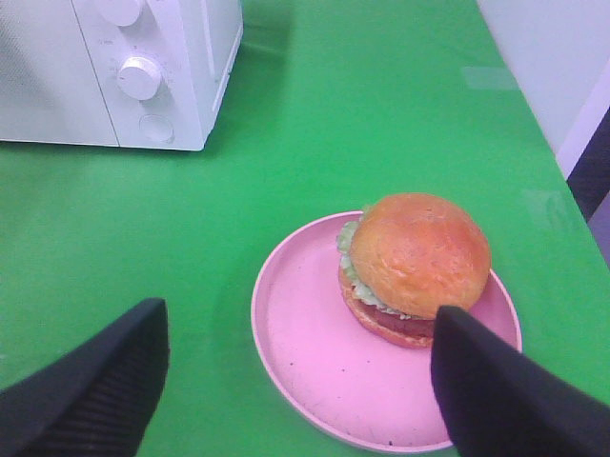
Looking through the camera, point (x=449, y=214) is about 325 mm away.
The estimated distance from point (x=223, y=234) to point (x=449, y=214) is 220 mm.
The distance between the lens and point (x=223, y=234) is 455 mm.
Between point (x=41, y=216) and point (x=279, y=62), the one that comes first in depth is point (x=41, y=216).
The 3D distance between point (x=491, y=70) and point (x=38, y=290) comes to 604 mm.
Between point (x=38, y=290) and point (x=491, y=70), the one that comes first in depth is point (x=38, y=290).
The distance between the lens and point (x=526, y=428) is 81 mm.
